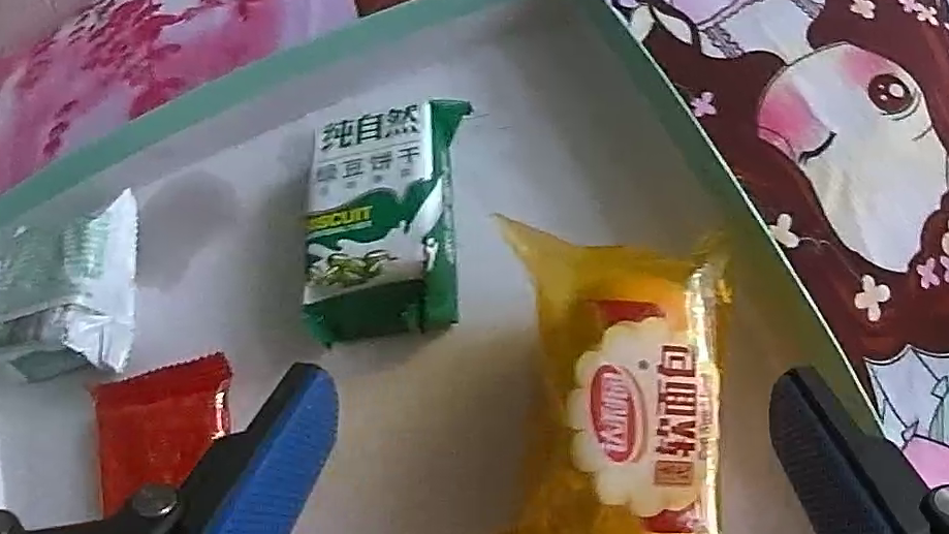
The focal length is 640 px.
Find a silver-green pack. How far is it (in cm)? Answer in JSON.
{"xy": [64, 283], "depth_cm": 17.2}
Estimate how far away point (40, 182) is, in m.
0.20
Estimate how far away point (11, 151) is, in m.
0.24
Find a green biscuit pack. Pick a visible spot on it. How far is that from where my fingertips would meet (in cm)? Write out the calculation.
Where the fingertips would meet: pixel (552, 372), depth ≈ 12.9 cm
Green biscuit pack: pixel (381, 231), depth ≈ 17.5 cm
Forward = object depth − fingertip depth = 17.5 − 12.9 = 4.6 cm
Right of the fingertips ≈ -4.8 cm
Down from the fingertips ≈ -2.7 cm
Distance = √(forward² + right² + down²) = √(4.6² + (-4.8)² + (-2.7)²) = 7.2 cm
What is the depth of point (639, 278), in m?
0.14
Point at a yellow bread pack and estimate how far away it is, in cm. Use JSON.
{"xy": [650, 418], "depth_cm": 12.5}
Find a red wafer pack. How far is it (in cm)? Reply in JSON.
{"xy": [164, 418], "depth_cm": 16.1}
